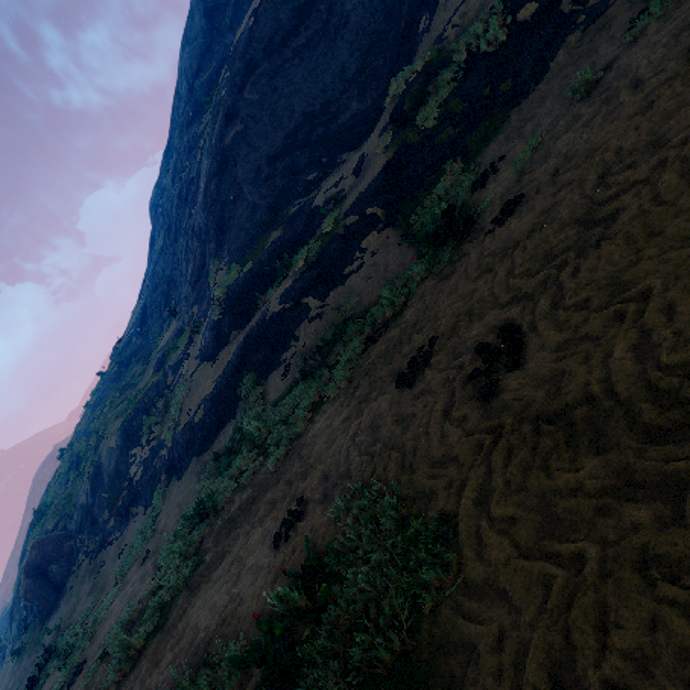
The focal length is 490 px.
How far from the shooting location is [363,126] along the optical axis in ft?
59.5

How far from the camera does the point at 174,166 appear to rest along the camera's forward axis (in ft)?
116

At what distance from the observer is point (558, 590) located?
2437 millimetres

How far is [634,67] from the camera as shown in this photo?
6.77m

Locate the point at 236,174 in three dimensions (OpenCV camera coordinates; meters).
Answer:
(-4.65, -7.26, 20.78)

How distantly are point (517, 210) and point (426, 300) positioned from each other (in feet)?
6.09

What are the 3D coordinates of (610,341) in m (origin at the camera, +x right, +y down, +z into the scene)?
(1.84, -0.02, 3.41)

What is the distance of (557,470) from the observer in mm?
3010

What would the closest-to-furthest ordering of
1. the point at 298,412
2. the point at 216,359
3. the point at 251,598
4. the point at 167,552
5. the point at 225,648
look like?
the point at 225,648, the point at 251,598, the point at 298,412, the point at 167,552, the point at 216,359

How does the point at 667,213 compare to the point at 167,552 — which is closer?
the point at 667,213

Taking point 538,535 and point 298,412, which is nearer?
point 538,535

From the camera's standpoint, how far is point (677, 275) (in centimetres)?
330

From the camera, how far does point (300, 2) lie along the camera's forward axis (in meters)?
19.6

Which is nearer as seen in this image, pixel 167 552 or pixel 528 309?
pixel 528 309

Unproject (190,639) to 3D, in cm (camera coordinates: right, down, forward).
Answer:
(-209, 398, 649)

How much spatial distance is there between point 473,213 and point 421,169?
4445 mm

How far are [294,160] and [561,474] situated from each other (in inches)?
709

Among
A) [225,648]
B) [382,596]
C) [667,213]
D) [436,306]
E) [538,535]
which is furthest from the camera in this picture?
[436,306]

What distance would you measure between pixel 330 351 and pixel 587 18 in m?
8.40

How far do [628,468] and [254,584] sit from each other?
4.82 m

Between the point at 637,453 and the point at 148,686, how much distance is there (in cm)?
725

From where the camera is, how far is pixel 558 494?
2.89 meters

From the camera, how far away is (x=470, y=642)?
8.85ft
